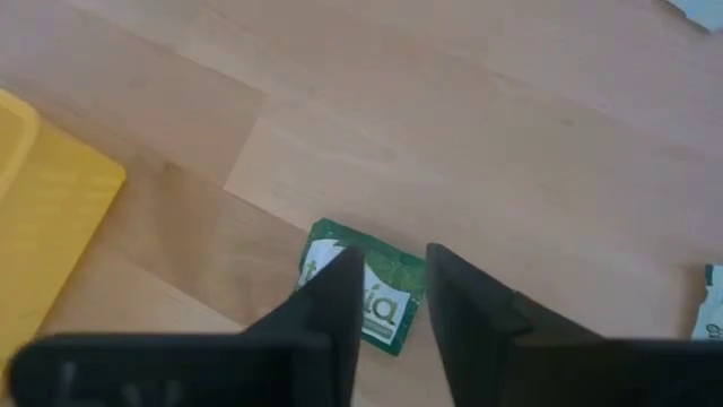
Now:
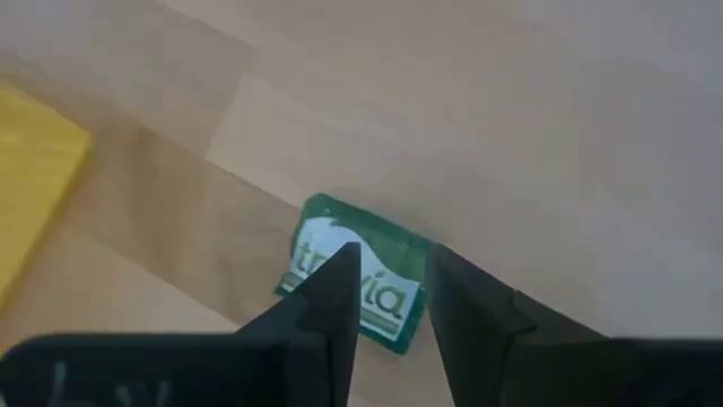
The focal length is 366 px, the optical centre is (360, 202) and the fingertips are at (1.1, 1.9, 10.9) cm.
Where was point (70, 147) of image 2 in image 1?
[109, 181]
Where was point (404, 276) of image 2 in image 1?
[397, 288]
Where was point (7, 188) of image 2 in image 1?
[54, 216]
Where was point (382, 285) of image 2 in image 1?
[378, 296]
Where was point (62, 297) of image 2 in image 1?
[98, 307]
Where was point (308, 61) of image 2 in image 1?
[312, 106]
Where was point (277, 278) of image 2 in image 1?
[287, 292]
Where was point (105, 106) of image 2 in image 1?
[137, 145]
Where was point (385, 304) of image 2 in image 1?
[381, 313]
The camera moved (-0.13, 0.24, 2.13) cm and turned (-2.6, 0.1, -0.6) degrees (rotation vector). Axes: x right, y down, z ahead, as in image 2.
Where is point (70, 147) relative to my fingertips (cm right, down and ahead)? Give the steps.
Match in image 1: (109, 181)
Lens distortion: small
Corrected for the turn = (109, 181) rotated by (2.6, -0.1, 0.6) degrees = (107, 162)
Disparity in x = 107 - 70 = 37 px
Pixels from centre = 107 - 360 = -253 px
Depth = (focal length * move right - pixels from centre * move ahead) / disparity = (366 * (-0.13) - (-253) * 2.13) / 37 = (-47.58 - (-538.89)) / 37 = 491.31 / 37 = 13.3 cm
Right of the camera ≈ -10.7 cm
Down from the camera ≈ -2.0 cm
From the fingertips = (right, down, depth) - fingertips = (-10.7, -2.0, 13.3) - (1.1, 1.9, 10.9) = (-11.8, -3.9, 2.4) cm
Is that point where the fingertips would close? no
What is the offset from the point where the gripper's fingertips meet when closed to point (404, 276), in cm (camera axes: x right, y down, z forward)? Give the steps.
Match in image 1: (397, 288)
Lens distortion: small
Corrected for the turn = (397, 288) rotated by (2.6, -0.1, 0.6) degrees = (395, 271)
Disparity in x = 395 - 404 = -9 px, too small to triangulate
Depth ≈ 11.5 cm
Right of the camera = (x - centre x) * depth / focal length = (404 - 360) * 11.5 / 366 = 1.4 cm
Down from the camera = (y - centre y) * depth / focal length = (276 - 202) * 11.5 / 366 = 2.3 cm
From the fingertips = (right, down, depth) - fingertips = (1.4, 2.3, 11.5) - (1.1, 1.9, 10.9) = (0.3, 0.4, 0.6) cm
Is that point where the fingertips would close? yes
